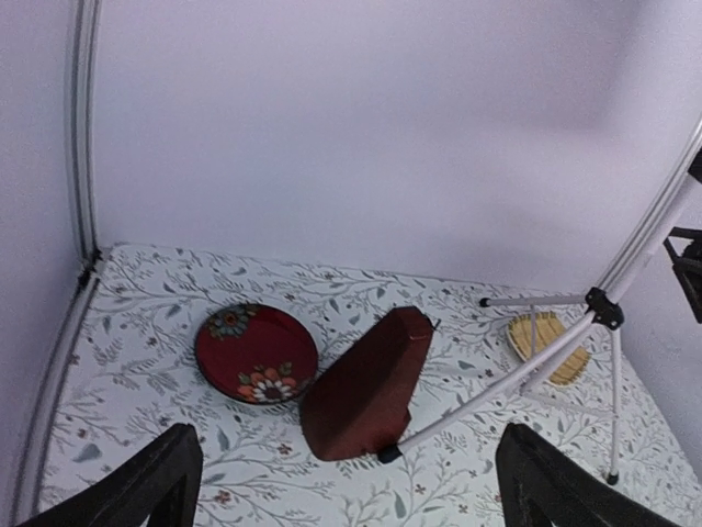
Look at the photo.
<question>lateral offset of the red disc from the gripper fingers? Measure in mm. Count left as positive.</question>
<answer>+122</answer>
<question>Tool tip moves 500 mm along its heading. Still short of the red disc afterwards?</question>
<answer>no</answer>
